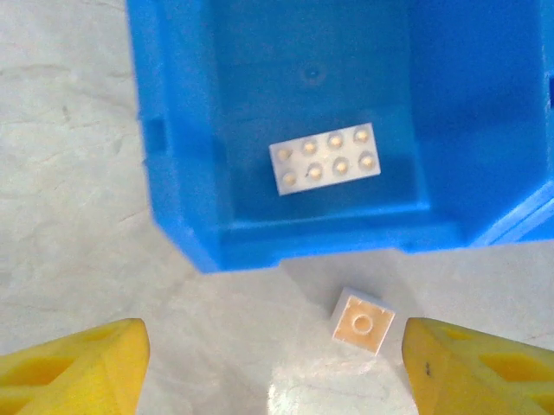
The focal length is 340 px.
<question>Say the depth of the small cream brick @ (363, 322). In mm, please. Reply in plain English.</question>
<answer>The small cream brick @ (363, 322) lies at roughly 218 millimetres from the camera.</answer>
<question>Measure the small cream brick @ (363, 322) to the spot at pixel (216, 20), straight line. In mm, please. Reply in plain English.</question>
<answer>Between the small cream brick @ (363, 322) and the spot at pixel (216, 20), the distance is 216 millimetres.</answer>
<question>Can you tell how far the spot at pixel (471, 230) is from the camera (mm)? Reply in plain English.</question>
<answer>In this image, the depth of the spot at pixel (471, 230) is roughly 166 millimetres.</answer>
